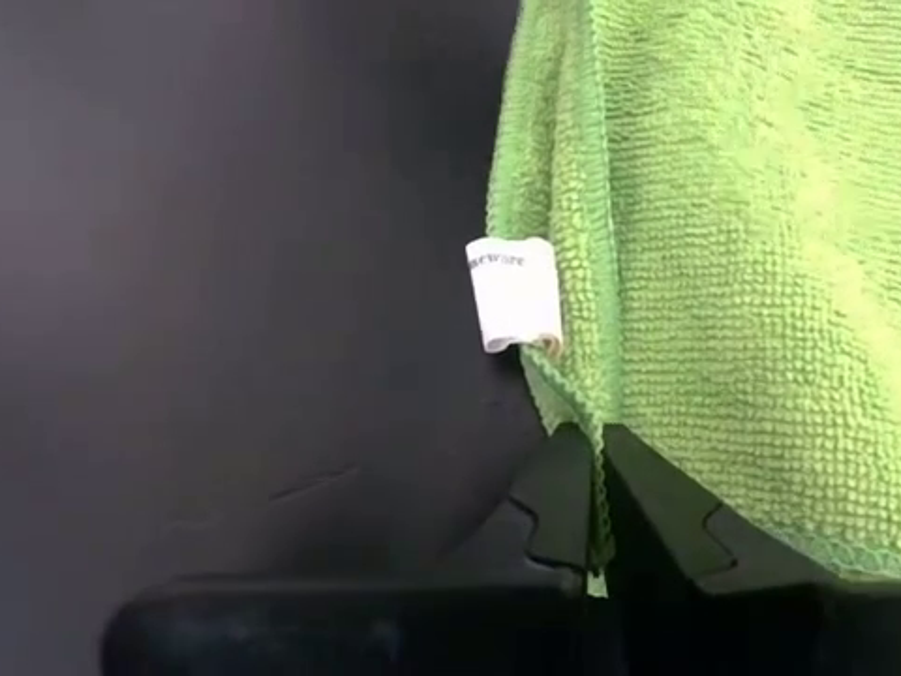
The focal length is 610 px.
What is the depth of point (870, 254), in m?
0.121
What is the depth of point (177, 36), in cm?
14.3
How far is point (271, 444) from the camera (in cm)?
11.9
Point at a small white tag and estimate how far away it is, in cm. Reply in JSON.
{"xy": [511, 265], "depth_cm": 11.6}
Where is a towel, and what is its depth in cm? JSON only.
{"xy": [821, 179], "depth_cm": 12.5}
